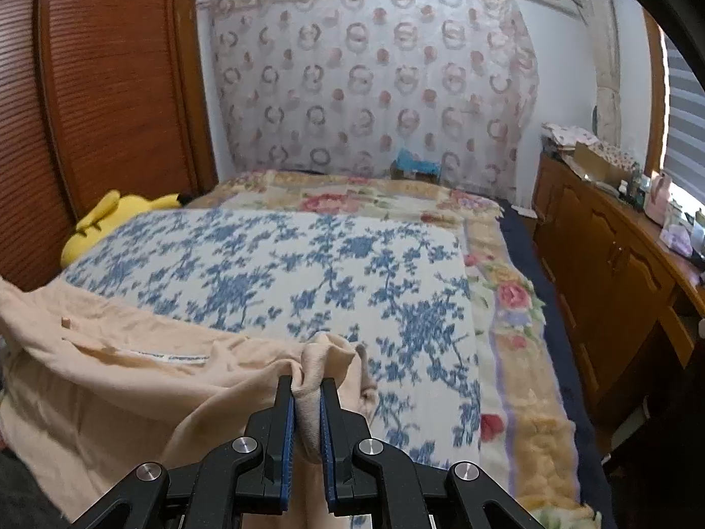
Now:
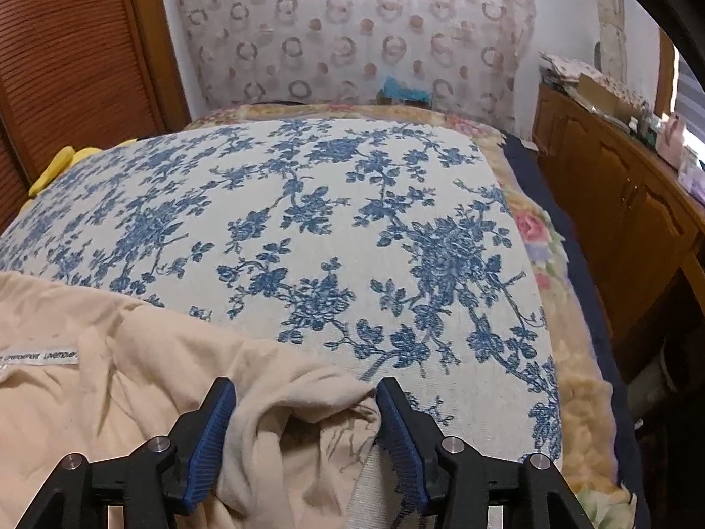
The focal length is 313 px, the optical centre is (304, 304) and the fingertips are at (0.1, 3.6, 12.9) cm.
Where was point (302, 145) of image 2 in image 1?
[334, 240]
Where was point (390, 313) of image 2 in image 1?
[385, 355]
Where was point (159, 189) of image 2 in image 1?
[231, 262]
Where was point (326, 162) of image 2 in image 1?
[351, 257]
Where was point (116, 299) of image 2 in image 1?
[226, 337]
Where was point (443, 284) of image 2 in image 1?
[416, 341]
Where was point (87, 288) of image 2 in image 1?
[197, 328]
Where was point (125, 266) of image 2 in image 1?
[218, 316]
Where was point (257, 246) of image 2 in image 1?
[311, 314]
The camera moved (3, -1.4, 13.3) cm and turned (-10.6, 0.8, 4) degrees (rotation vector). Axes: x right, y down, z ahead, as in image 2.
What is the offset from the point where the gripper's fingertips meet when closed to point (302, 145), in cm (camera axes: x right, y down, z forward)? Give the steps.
In image 1: (334, 240)
Lens distortion: too large to triangulate
Depth: about 28.5 cm
Right of the camera: about -0.1 cm
Down from the camera: about -15.9 cm
Offset = (right, down, depth) - fingertips = (-0.1, -15.9, 28.5) - (0.1, 3.6, 12.9) = (-0.2, -19.5, 15.6) cm
Would closing now pinch that exact spot? no
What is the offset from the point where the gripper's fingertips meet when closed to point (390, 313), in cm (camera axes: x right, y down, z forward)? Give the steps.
In image 1: (385, 355)
Lens distortion: too large to triangulate
Depth: about 14.8 cm
Right of the camera: about 4.2 cm
Down from the camera: about 0.5 cm
Offset = (right, down, depth) - fingertips = (4.2, 0.5, 14.8) - (0.1, 3.6, 12.9) = (4.1, -3.1, 1.9) cm
Would closing now pinch that exact spot? no
